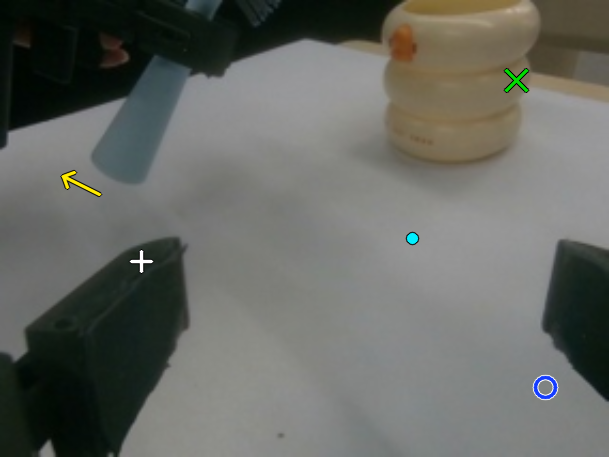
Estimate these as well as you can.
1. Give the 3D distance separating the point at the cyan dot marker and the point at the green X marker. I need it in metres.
0.13 m
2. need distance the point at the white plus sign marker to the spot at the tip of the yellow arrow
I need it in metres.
0.33 m
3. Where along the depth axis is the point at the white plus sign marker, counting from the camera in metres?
0.08 m
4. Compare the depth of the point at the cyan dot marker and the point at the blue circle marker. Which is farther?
the point at the cyan dot marker
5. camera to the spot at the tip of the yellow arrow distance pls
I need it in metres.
0.36 m
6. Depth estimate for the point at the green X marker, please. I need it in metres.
0.27 m
